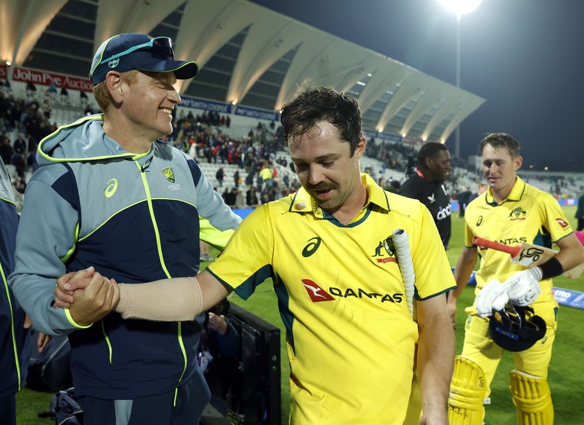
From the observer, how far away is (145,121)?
193 centimetres

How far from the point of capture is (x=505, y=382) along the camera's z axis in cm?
436

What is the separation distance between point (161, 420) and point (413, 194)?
3467 millimetres

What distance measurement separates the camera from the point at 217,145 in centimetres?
2628

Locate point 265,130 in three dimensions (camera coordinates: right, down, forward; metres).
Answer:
(-2.23, -6.81, 34.47)

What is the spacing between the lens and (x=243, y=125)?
3397cm

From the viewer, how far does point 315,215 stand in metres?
1.67

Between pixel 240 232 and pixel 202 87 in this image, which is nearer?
pixel 240 232

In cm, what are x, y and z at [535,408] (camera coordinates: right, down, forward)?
(170, 137, 290)

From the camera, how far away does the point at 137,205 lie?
1.85 meters

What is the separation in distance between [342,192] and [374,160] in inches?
1656

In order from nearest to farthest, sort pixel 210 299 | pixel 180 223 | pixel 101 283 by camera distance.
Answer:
pixel 101 283 → pixel 210 299 → pixel 180 223

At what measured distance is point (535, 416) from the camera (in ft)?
9.55

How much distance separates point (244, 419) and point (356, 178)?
6.55 feet

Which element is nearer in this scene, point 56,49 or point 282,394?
point 282,394

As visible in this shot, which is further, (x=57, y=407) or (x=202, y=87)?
(x=202, y=87)

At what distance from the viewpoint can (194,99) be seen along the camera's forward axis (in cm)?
3089

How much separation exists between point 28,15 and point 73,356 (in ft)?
87.4

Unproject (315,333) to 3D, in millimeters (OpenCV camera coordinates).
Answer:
(92, 468, 1611)

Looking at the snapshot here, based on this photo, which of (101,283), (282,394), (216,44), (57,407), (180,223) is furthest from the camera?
(216,44)

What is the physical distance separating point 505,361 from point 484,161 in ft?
9.02

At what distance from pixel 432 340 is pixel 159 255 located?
1.21 m

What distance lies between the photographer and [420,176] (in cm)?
460
